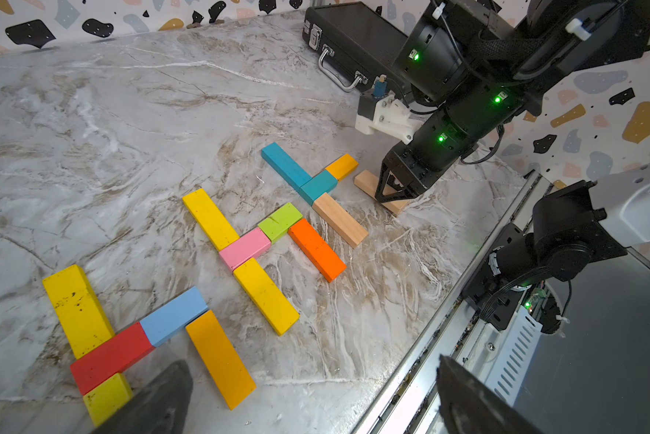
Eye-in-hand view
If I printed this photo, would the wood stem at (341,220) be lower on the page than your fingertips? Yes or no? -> no
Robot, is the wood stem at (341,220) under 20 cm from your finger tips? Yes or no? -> no
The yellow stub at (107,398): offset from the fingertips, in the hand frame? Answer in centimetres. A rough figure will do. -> left 18 cm, then down 13 cm, then forward 7 cm
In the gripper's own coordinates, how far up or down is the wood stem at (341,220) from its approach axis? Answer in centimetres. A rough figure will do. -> down 7 cm
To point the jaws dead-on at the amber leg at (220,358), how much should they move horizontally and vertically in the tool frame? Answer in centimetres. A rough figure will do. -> left 9 cm, then down 13 cm
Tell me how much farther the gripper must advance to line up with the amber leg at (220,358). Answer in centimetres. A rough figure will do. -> approximately 11 cm
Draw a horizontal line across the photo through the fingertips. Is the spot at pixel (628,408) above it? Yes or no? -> no
